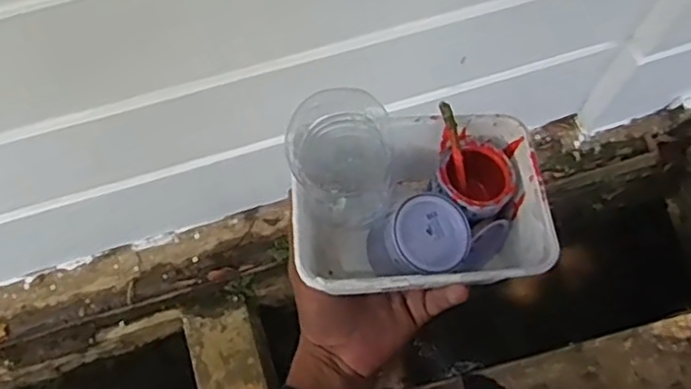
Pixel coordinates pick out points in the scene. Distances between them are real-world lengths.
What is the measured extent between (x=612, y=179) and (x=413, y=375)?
2.966 feet

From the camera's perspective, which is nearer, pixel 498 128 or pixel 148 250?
pixel 498 128

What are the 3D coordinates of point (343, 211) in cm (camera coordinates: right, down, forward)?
(-0.2, 1.1, 48.4)

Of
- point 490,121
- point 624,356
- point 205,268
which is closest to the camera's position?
point 490,121

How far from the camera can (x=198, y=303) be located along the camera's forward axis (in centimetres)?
156.8

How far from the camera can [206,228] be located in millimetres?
1614

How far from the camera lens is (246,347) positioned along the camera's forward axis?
1.55 m

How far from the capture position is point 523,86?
158.7cm

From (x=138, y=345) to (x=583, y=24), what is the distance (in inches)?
52.32

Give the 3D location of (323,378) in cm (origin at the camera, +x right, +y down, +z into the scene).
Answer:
(-1.6, 13.5, 49.4)

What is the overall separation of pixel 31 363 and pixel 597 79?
5.013 feet

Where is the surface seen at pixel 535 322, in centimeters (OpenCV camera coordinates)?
(58.7, 38.7, 204.6)

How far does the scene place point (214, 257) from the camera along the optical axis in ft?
5.25

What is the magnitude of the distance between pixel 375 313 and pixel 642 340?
1154 mm

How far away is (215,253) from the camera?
160.4cm

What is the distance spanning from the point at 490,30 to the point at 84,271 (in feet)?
3.68

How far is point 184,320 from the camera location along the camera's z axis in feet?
5.17

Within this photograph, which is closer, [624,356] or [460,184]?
[460,184]

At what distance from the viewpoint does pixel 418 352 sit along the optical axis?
2.20m

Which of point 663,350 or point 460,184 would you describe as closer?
point 460,184

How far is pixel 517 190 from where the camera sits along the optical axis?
478 millimetres

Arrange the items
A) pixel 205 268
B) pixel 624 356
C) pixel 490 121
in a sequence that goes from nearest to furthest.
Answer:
pixel 490 121 < pixel 624 356 < pixel 205 268

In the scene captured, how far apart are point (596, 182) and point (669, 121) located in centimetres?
24.9
